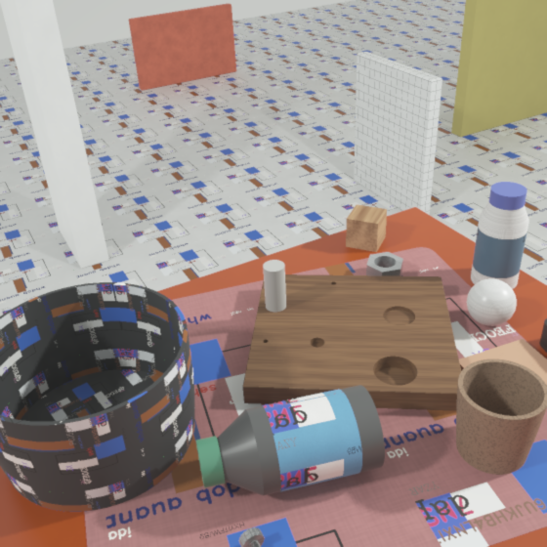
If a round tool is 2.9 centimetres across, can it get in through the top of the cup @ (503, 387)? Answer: Yep
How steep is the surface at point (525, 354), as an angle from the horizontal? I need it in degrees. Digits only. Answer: 0
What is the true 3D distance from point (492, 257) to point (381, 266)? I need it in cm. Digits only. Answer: 10.5
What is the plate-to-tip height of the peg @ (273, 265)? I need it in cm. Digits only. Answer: 4.2
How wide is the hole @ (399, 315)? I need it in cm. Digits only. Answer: 2.7
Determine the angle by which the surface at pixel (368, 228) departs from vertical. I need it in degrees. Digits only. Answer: 1
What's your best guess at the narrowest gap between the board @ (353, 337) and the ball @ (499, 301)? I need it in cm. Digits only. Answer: 1.7
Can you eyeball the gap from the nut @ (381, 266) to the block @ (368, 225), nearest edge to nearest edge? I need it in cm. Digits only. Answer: 2.9
